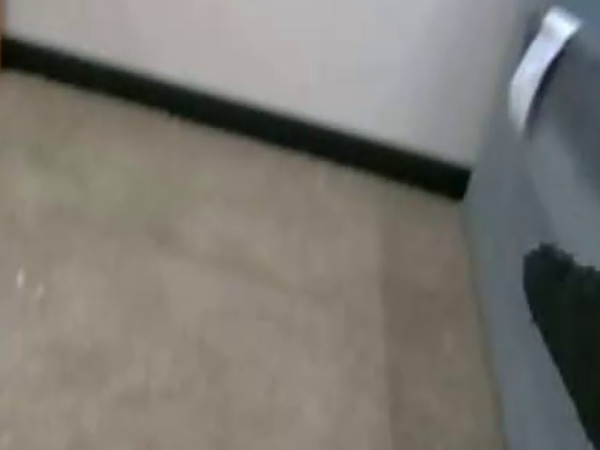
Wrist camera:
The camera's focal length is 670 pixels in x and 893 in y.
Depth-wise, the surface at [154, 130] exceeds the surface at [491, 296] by 26.4 cm.
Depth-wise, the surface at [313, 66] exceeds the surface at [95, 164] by 15.8 cm.
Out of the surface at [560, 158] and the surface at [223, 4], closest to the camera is the surface at [560, 158].
